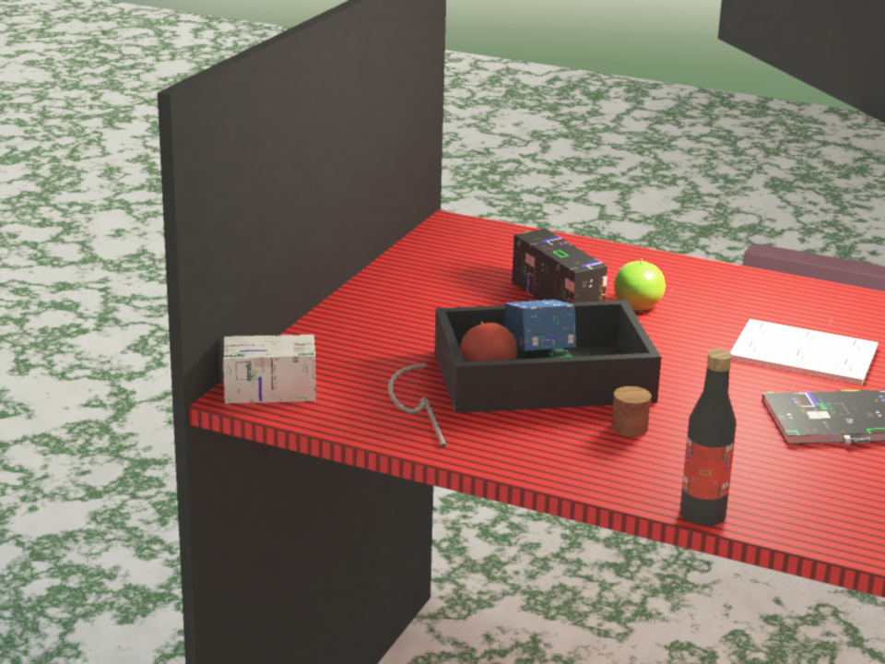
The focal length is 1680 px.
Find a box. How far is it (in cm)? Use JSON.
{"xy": [269, 369], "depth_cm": 240.4}
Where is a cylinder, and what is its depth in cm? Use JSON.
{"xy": [631, 411], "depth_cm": 234.4}
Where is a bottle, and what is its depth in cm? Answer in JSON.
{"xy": [710, 446], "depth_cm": 210.2}
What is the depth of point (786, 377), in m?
2.542
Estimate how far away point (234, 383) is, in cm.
240.8
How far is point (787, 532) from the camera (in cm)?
214.3
